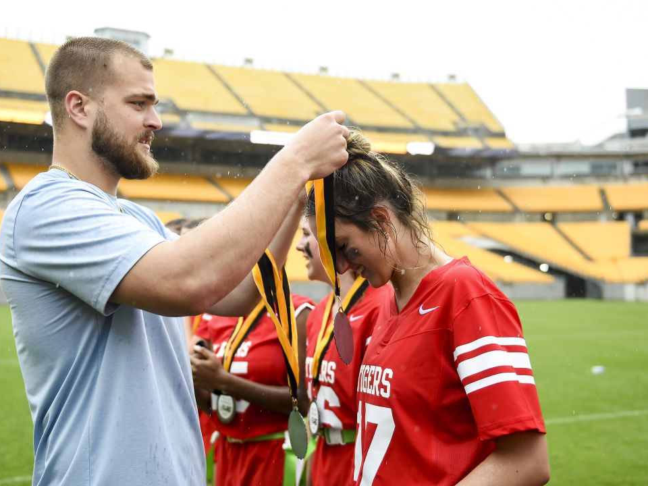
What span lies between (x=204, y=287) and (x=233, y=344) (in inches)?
104

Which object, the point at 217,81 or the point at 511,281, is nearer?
the point at 511,281

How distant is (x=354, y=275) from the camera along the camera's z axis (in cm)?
334

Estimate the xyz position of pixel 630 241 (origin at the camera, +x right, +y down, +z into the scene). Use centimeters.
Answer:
(1658, -6, 3585)

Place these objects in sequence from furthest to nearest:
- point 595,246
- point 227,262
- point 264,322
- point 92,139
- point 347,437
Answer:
1. point 595,246
2. point 264,322
3. point 347,437
4. point 92,139
5. point 227,262

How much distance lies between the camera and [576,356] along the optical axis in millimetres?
14307

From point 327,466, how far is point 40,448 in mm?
1766

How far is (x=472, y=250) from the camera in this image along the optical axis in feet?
106

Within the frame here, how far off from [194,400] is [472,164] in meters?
39.4

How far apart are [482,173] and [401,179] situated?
39.5 m

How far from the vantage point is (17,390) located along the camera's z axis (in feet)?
33.6

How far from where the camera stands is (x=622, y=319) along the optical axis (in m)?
21.6

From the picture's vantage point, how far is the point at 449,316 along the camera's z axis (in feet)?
5.89

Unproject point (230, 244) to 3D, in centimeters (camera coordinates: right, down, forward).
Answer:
(-19, 0, 132)

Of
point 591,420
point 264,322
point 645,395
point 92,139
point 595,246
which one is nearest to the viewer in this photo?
point 92,139

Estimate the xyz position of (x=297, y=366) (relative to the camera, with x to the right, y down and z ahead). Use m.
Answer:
(-0.12, 0.55, 2.94)

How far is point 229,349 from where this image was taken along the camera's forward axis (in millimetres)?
3885

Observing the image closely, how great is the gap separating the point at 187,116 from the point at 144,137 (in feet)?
104

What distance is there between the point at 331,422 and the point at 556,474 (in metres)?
4.35

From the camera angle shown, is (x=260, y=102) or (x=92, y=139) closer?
(x=92, y=139)

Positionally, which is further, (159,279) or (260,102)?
(260,102)

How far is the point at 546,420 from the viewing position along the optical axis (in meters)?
8.85

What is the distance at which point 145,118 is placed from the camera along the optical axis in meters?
1.76
